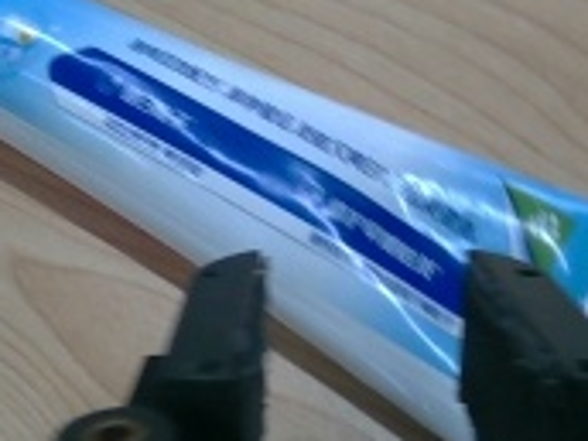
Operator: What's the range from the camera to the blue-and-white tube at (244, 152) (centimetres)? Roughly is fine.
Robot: 15 cm.
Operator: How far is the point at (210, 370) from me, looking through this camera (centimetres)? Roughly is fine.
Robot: 7 cm.
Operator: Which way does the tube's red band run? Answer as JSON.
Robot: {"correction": "the band is dark blue, not red", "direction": "diagonally, from upper left to lower right"}
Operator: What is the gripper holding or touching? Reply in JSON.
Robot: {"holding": "nothing clearly gripped", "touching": "unclear"}
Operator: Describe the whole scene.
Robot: A shiny blue-and-white tube with blurry printed text lies diagonally across a light wood-grain surface. Glare streaks its surface, and there is a green patch near its right end. Two dark gripper jaws stand apart in the foreground.
